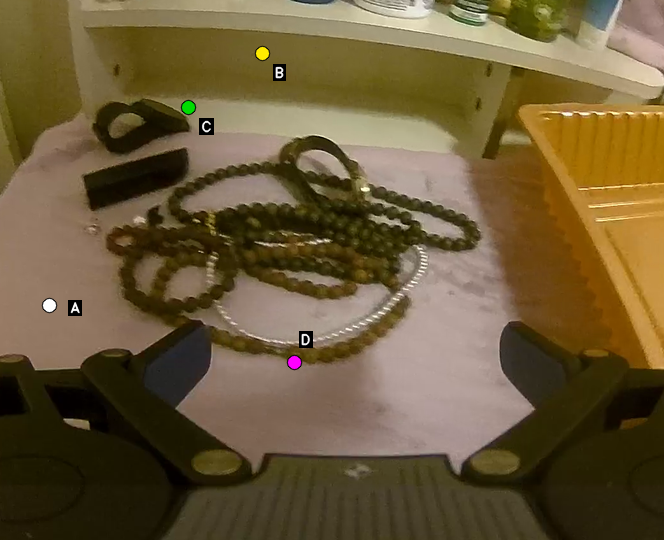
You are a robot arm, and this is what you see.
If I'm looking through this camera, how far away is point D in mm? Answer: 220 mm.
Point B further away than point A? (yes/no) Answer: Yes.
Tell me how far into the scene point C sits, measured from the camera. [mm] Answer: 368 mm.
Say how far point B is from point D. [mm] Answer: 290 mm.
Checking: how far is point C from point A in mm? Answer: 216 mm.
